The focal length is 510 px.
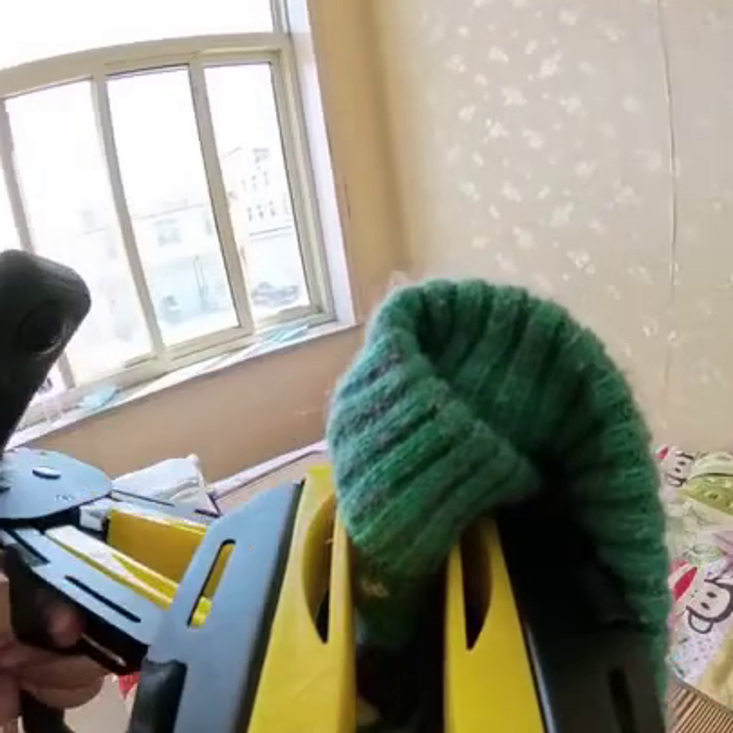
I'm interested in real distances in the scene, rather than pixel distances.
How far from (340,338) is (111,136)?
1412 mm

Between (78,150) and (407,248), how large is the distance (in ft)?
5.153

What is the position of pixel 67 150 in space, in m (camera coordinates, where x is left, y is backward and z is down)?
(1.269, -1.929, -0.979)

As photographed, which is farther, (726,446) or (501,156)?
(501,156)

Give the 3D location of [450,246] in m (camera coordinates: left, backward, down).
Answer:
(-0.362, -2.226, -0.538)

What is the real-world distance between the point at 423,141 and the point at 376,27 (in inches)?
24.33

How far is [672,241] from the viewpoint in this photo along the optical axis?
132.4 cm

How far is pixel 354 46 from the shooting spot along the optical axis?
216.5 cm

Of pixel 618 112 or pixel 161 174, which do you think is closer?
pixel 618 112

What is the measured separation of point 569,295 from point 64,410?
6.994 ft

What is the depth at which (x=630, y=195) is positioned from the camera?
4.599ft

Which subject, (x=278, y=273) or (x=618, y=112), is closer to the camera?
(x=618, y=112)

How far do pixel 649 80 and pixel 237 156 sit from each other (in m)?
1.750

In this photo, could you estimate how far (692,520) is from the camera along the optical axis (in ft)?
3.591

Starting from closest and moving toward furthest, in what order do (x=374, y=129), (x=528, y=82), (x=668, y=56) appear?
(x=668, y=56)
(x=528, y=82)
(x=374, y=129)

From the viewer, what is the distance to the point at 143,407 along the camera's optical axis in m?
2.138

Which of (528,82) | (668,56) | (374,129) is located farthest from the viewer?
(374,129)

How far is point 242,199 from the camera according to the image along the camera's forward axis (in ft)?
7.701

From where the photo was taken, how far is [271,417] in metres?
2.388

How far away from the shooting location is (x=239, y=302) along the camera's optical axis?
241.5cm

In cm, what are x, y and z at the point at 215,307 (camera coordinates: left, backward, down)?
(71.4, -238.5, -29.4)

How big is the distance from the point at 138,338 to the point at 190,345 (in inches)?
9.68

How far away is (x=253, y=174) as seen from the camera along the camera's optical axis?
2.351 meters
